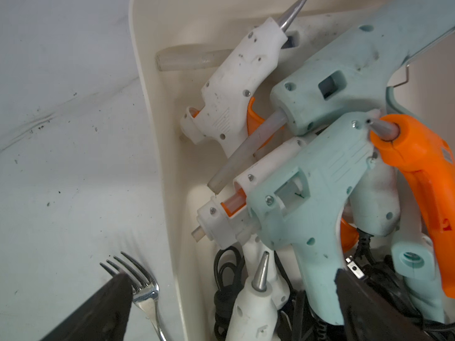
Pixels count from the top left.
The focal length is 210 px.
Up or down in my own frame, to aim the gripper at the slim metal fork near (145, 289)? In the gripper's frame, pointing straight at the slim metal fork near (145, 289) requires the gripper to move down.
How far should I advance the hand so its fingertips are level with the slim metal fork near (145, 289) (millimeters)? Counting only the direction the gripper points, the slim metal fork near (145, 289) is ahead of the jaw tips by 61 millimeters.
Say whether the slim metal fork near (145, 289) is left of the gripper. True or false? true
